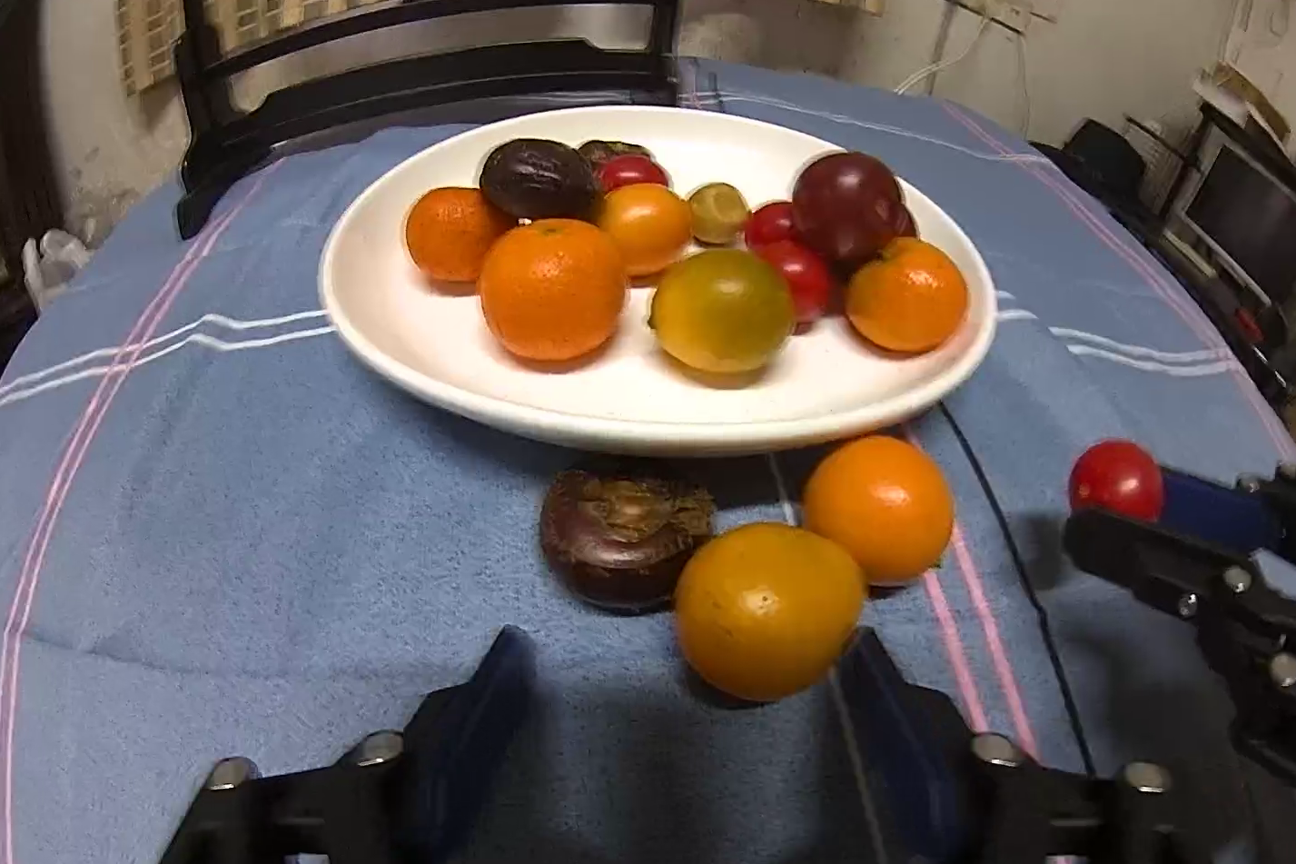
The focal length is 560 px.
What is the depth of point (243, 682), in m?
0.101
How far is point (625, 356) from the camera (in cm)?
17.0
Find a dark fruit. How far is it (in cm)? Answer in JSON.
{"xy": [624, 546], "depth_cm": 11.7}
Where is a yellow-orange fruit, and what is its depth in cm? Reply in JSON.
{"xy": [767, 610], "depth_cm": 10.1}
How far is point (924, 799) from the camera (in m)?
0.069
